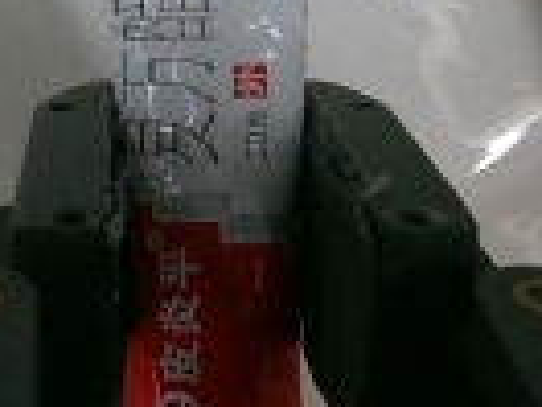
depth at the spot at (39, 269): 0.08 m.
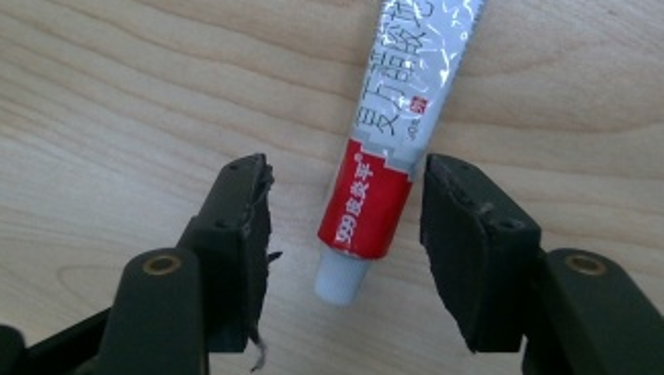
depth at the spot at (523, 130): 0.12 m.
